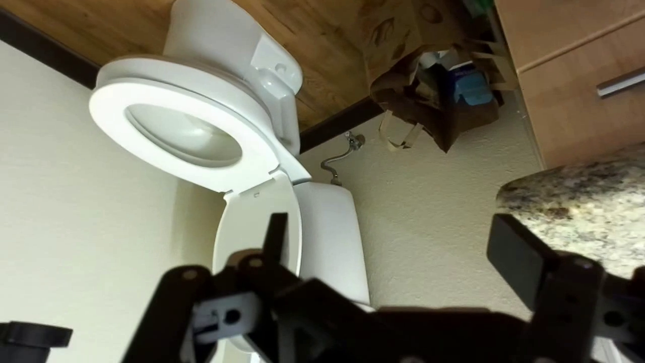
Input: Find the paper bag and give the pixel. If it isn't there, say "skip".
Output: (403, 55)
